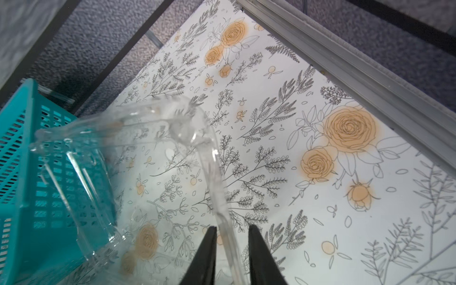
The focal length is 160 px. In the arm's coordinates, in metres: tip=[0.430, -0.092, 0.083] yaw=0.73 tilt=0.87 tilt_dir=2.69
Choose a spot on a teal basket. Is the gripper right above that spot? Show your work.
Teal basket: pixel (40, 252)
Going straight down, the gripper lands at: (261, 221)
Gap right in the image ≈ -0.195 m
Gap up in the image ≈ -0.026 m
Image right, in the arm's axes = (cos(yaw), sin(yaw)) = (cos(0.73), sin(0.73)) = (0.745, 0.667)
Image up, in the arm's axes = (-sin(yaw), cos(yaw)) = (-0.667, 0.745)
Move = gap right × image right + gap up × image up = -0.195 × (0.745, 0.667) + (-0.026) × (-0.667, 0.745) = (-0.128, -0.149) m
Goal = tip + move = (0.430, -0.092) + (-0.128, -0.149) = (0.302, -0.241) m
Distance to move = √((-0.128)² + (-0.149)²) = 0.196 m
Lined up (within 0.02 m)? 0.196 ≥ 0.02, so no
